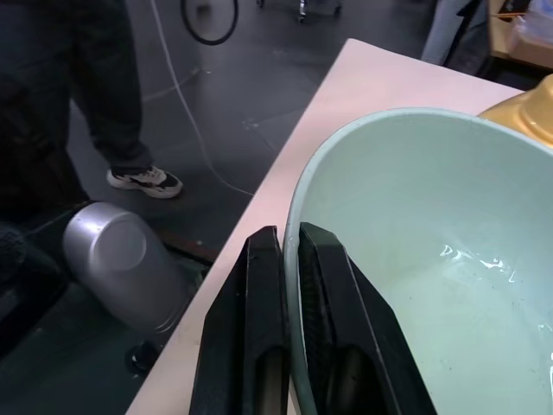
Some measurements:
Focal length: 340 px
Camera distance of pixel 441,297? 5.7 inches.
How far does the camera sit from pixel 117,302? 14.8 inches.
What is the depth value of pixel 280,275? 2.9 inches.
What distance is pixel 507,281 from the camera at? 5.8 inches.
